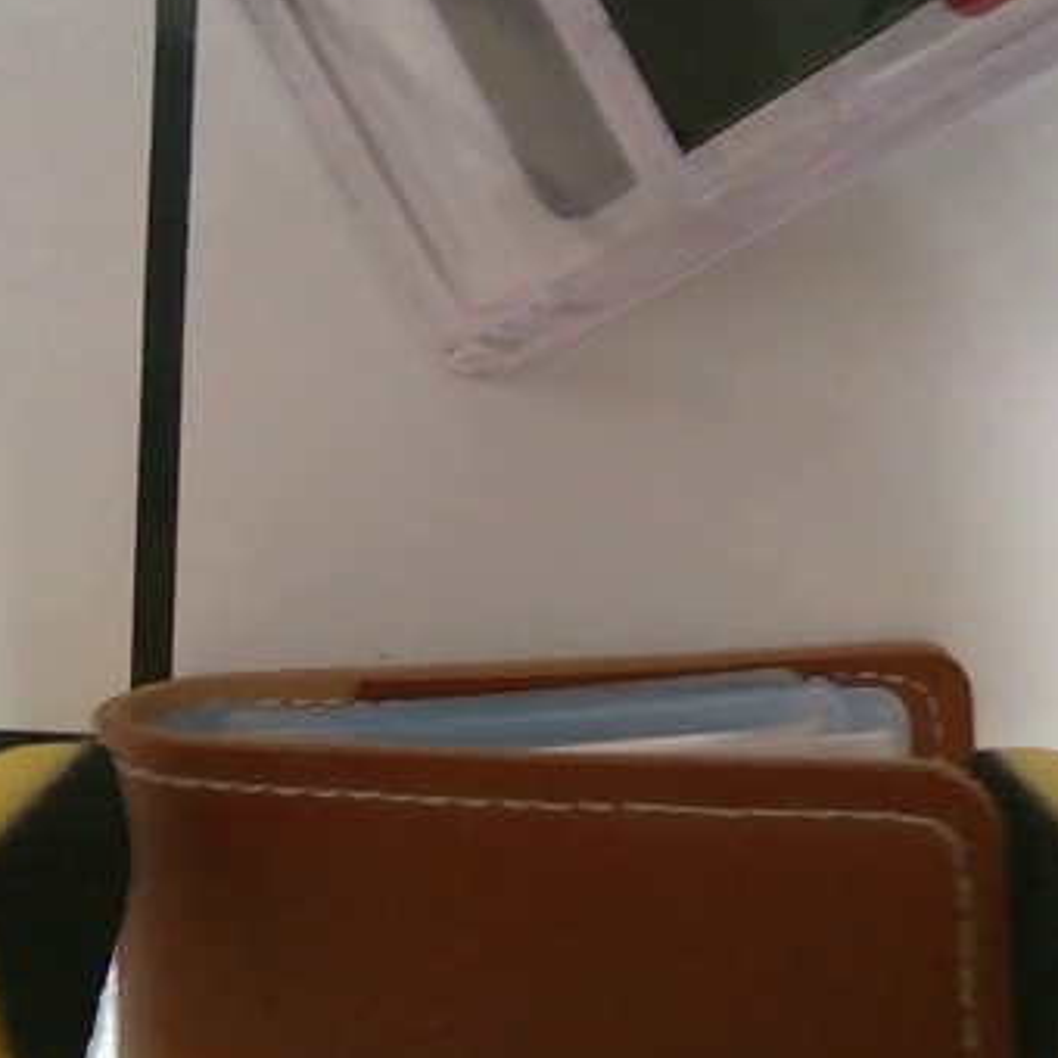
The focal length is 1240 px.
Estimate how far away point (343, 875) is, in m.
0.09
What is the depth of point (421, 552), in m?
0.12
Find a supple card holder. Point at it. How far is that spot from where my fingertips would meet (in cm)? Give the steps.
Where the fingertips would meet: pixel (541, 804), depth ≈ 9.4 cm
Supple card holder: pixel (359, 922), depth ≈ 8.6 cm
Forward = object depth - fingertip depth = 8.6 - 9.4 = -0.8 cm
Right of the fingertips ≈ -1.3 cm
Down from the fingertips ≈ 0.6 cm
Distance = √(forward² + right² + down²) = √((-0.8)² + (-1.3)² + 0.6²) = 1.6 cm
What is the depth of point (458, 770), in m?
0.09
